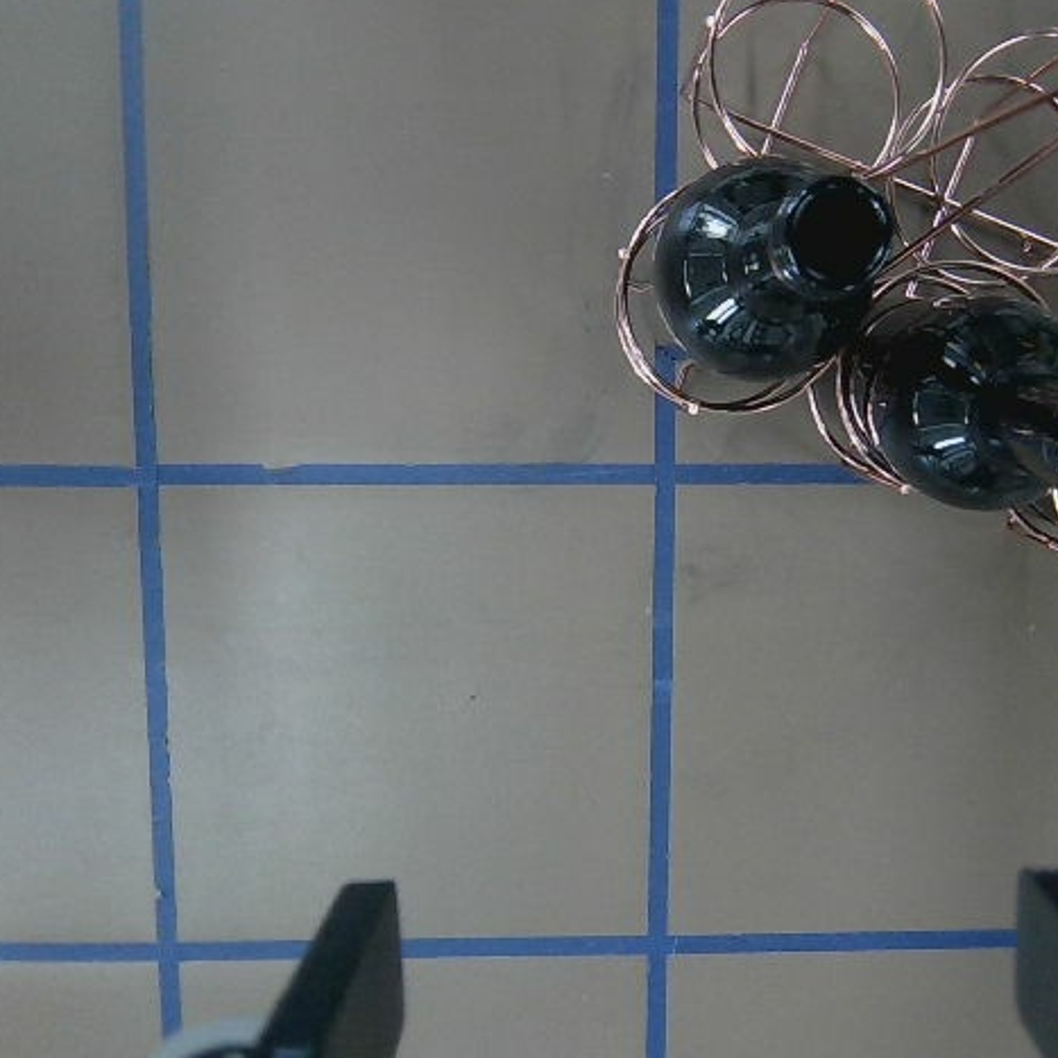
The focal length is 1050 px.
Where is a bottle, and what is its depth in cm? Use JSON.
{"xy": [771, 248], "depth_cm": 25.1}
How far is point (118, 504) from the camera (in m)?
0.496
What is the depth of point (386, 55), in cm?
47.5
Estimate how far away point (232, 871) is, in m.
0.520
